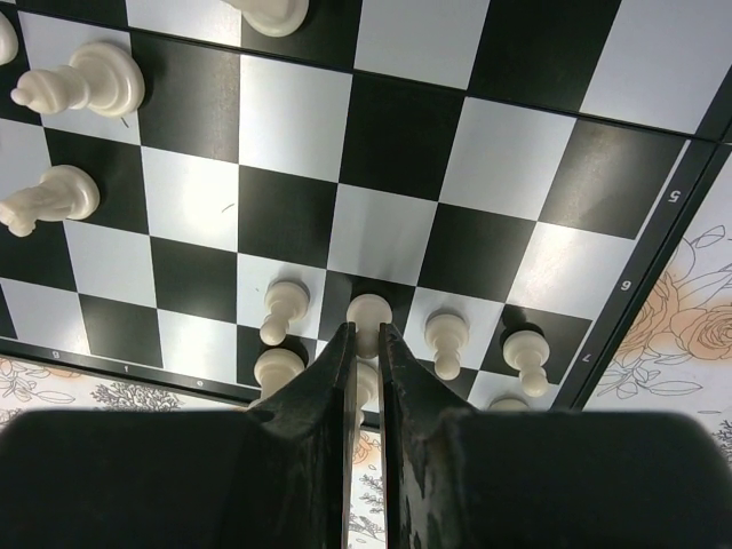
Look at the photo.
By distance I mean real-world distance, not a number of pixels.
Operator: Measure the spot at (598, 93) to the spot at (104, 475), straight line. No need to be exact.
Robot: about 135 mm
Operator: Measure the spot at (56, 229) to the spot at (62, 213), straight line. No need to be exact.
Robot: about 25 mm
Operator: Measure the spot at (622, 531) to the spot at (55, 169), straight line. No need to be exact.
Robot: about 171 mm
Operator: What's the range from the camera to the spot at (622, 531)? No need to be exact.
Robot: about 29 mm
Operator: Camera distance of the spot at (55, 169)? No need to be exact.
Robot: about 142 mm
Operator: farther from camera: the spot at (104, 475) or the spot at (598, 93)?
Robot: the spot at (598, 93)
